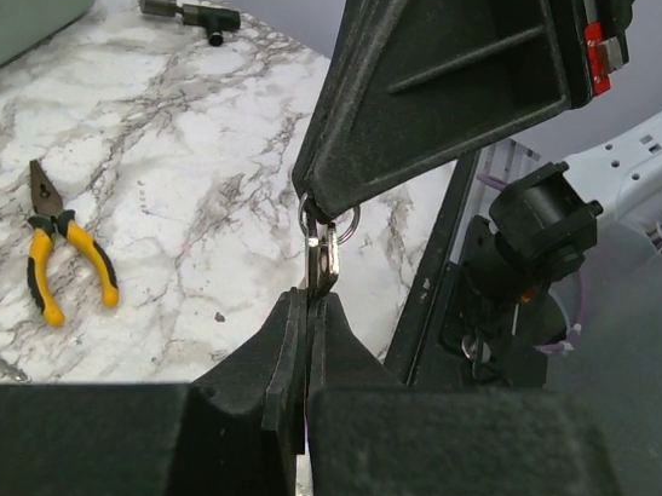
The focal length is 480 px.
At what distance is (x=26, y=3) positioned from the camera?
17.69 inches

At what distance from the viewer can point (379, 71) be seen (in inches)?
4.85

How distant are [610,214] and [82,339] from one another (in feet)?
1.370

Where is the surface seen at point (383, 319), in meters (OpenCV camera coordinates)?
(0.048, 0.067, 0.443)

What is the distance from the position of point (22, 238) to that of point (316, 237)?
0.340m

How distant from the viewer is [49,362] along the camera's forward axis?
0.324 m

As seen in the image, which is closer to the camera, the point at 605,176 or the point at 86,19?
the point at 605,176

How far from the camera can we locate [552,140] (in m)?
0.694

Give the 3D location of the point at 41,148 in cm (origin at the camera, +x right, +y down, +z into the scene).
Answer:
(-26.2, -9.1, 42.7)

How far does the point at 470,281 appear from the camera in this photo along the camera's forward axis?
492 mm

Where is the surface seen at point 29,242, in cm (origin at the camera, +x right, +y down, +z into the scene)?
(-23.7, -0.4, 37.0)

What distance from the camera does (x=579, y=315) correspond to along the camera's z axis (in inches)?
20.73

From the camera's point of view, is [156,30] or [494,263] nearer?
[494,263]

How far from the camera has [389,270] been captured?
1.584 feet

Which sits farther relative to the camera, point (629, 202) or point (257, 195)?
point (257, 195)

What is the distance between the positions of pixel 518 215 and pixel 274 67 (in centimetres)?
39.1

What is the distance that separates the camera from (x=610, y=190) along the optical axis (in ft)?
1.247

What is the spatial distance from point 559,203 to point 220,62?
1.435 feet

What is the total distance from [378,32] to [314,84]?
547 mm

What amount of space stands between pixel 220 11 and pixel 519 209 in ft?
1.544

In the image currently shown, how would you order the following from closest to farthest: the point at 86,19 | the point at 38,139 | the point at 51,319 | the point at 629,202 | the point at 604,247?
the point at 51,319, the point at 629,202, the point at 38,139, the point at 86,19, the point at 604,247

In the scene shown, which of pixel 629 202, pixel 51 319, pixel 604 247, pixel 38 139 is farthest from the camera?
pixel 604 247

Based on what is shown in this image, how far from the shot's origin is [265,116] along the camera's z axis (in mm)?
563
